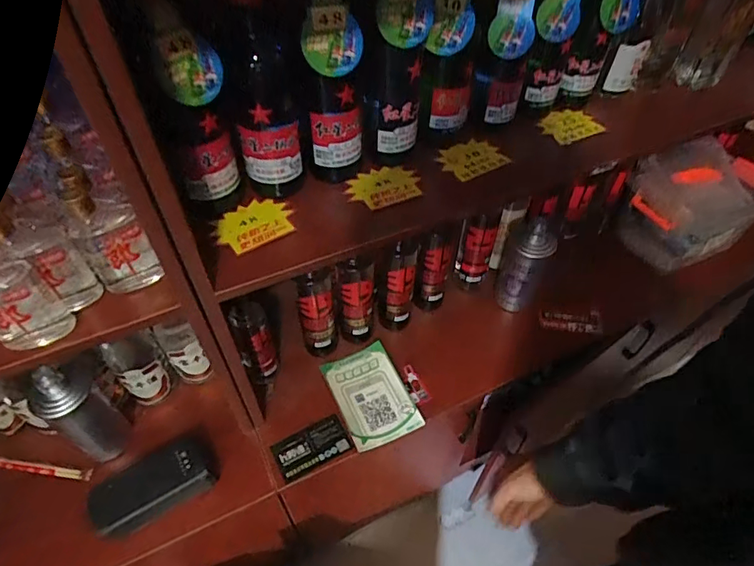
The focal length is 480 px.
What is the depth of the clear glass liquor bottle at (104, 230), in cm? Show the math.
Edge pixels: (68, 165), (132, 292)
Real size ≈ 14.8 cm
Size in the image = √((132 − 68)² + (292 − 165)²) = 142 px
Depth = focal length × real size ÷ size in the image = 480 × 14.8 ÷ 142 = 50.0 cm
